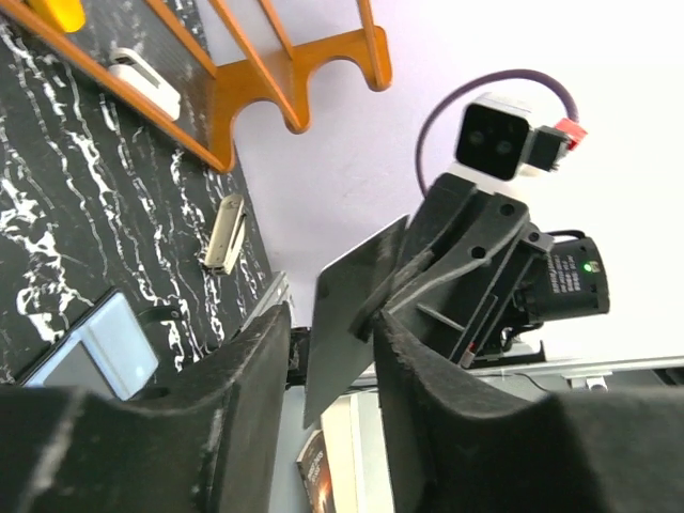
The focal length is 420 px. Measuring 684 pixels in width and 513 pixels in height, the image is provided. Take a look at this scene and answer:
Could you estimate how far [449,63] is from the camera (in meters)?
0.737

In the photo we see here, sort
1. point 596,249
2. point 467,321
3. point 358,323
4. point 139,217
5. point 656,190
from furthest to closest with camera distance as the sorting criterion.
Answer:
1. point 656,190
2. point 139,217
3. point 596,249
4. point 467,321
5. point 358,323

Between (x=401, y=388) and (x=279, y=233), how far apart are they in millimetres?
829

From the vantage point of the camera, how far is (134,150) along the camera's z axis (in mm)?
494

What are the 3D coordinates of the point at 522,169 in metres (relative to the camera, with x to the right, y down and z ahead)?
(0.113, -0.054, 0.252)

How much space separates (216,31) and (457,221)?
64.8 centimetres

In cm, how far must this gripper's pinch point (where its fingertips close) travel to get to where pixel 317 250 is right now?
76.1

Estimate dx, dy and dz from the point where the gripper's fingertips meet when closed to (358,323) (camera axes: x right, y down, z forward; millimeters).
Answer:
(12, 9, 34)

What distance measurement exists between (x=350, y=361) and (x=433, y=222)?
0.090m

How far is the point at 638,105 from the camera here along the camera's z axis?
67.2 centimetres

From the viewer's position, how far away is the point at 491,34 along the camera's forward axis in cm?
70.3

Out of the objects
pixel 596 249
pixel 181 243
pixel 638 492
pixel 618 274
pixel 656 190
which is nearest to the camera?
pixel 638 492

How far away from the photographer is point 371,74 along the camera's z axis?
0.618 m

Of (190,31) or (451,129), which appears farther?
(451,129)

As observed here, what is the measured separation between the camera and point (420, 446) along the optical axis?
0.067 meters

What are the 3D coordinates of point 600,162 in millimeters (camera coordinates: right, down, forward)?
(455, -165, 711)

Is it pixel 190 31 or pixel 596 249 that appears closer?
pixel 596 249

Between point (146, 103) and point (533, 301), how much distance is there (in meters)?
0.464

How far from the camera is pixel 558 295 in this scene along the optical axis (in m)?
0.282

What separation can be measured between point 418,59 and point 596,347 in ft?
2.171

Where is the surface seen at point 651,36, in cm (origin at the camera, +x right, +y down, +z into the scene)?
(48.7, -34.2, 63.7)

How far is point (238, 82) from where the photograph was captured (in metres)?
0.691

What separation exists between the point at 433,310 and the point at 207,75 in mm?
647

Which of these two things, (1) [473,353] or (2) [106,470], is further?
(1) [473,353]

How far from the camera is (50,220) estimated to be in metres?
0.365

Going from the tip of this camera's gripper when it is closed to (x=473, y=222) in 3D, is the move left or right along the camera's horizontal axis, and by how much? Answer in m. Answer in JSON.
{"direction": "right", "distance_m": 0.076}

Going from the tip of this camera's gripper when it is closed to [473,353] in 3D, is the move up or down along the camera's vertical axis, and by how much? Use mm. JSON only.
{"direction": "down", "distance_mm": 34}
